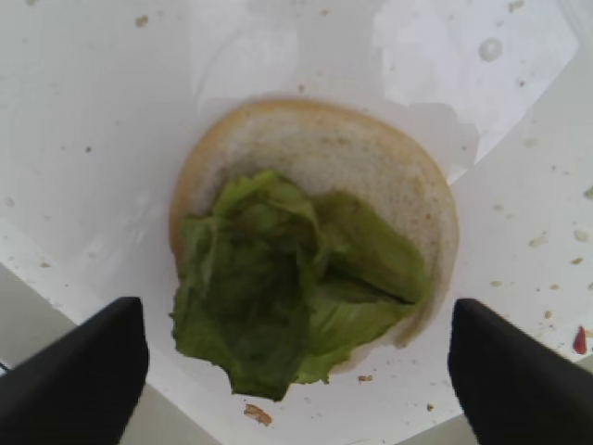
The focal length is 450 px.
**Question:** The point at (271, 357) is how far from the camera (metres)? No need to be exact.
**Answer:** 0.12

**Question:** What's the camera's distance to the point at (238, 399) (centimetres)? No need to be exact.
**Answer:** 19

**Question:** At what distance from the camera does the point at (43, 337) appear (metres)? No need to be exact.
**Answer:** 0.17

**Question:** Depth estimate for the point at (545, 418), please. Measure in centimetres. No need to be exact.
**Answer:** 8

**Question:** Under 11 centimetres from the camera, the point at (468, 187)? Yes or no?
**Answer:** No.

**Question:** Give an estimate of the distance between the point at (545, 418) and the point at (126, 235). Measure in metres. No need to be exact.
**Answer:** 0.13

